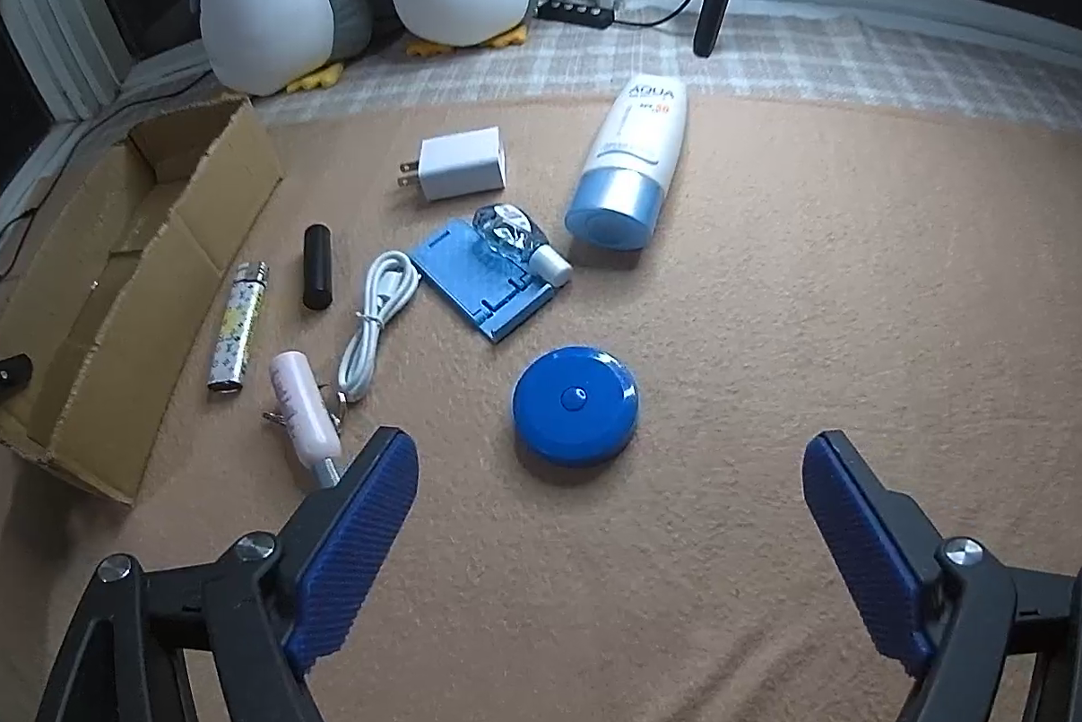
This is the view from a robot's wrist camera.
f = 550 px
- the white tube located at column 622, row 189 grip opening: 1.8 inches
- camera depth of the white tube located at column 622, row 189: 10.3 inches
